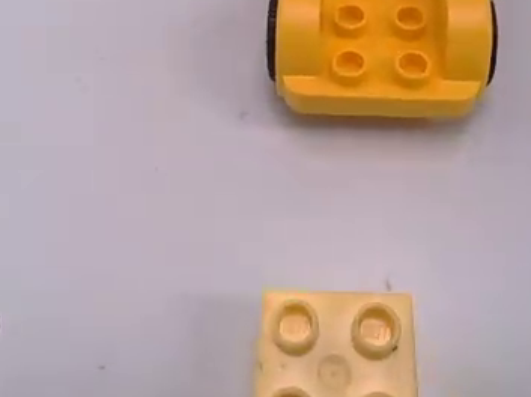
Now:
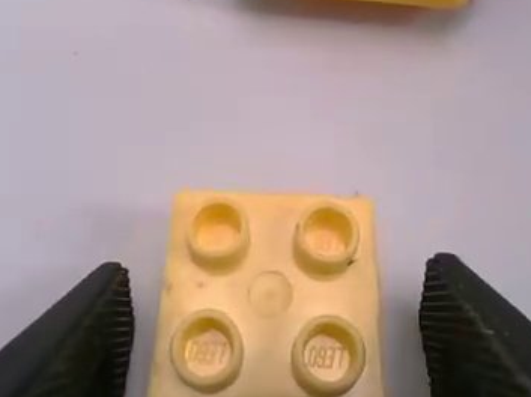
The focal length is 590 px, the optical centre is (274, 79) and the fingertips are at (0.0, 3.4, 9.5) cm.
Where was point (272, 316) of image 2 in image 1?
[336, 391]
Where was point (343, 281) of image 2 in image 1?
[389, 364]
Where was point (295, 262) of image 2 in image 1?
[353, 348]
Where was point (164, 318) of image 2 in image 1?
[259, 391]
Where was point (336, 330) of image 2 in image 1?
out of view
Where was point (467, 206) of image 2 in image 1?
[485, 291]
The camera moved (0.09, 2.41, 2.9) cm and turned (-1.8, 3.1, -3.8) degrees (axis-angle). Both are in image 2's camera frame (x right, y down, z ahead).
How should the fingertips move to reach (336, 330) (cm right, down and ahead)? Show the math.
Same point in image 1: out of view, so can't triangulate
Depth ≈ 8.0 cm
Right of the camera = (x − centre x) × depth ÷ focal length = (336 − 274) × 8.0 ÷ 590 = 0.8 cm
Down from the camera = (y − centre y) × depth ÷ focal length = (330 − 79) × 8.0 ÷ 590 = 3.4 cm
Offset = (right, down, depth) − fingertips = (0.8, 3.4, 8.0) − (0.0, 3.4, 9.5) = (0.8, 0.0, -1.5) cm
Between the fingers? yes
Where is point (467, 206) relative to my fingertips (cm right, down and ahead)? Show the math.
Same point in image 1: (485, 291)
Lens distortion: small
Without the rotation = (485, 291) rotated by (1.8, -3.1, 3.8) degrees = (434, 279)
Parallax in y = 279 − 206 = 73 px
Pixels from centre = 279 − 79 = 200 px
Depth = (focal length × move down − pixels from centre × move ahead) ÷ parallax = (590 × 2.41 − 200 × 2.9) ÷ 73 = (1421.9 − 580) ÷ 73 = 841.9 ÷ 73 = 11.5 cm
Right of the camera = (x − centre x) × depth ÷ focal length = (467 − 274) × 11.5 ÷ 590 = 3.8 cm
Down from the camera = (y − centre y) × depth ÷ focal length = (206 − 79) × 11.5 ÷ 590 = 2.5 cm
Offset = (right, down, depth) − fingertips = (3.8, 2.5, 11.5) − (0.0, 3.4, 9.5) = (3.8, -0.9, 2.0) cm
Between the fingers? no
